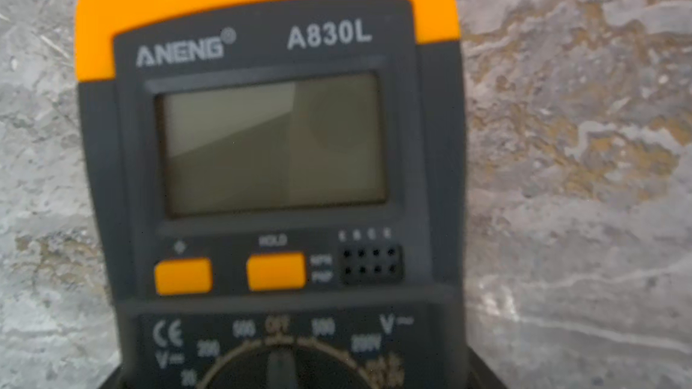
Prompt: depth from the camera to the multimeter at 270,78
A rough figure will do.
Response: 7 centimetres

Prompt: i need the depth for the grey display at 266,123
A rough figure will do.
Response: 7 centimetres

